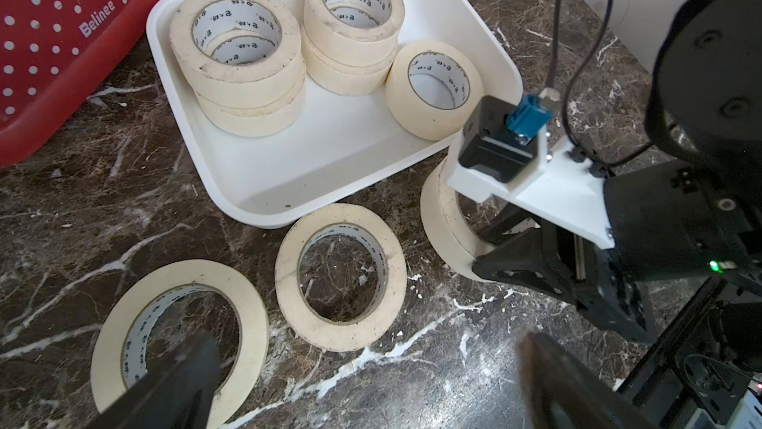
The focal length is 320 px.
Is a small rightward camera yaw a good way to centre the marble? Answer: no
If this photo were mirrored horizontally, which would appear on the right, the marble or the art tape roll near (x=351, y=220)? Answer: the marble
